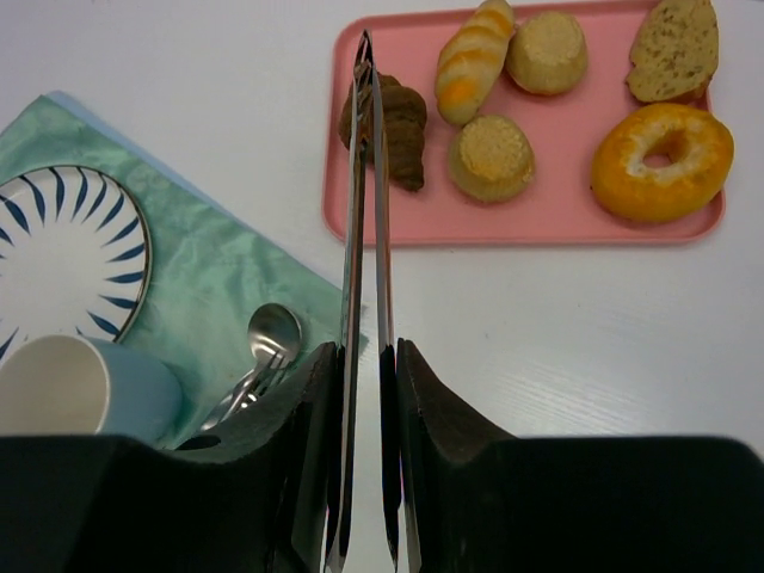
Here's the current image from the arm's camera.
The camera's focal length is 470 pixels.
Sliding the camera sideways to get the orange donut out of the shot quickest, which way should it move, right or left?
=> left
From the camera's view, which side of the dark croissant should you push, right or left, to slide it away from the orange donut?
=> right
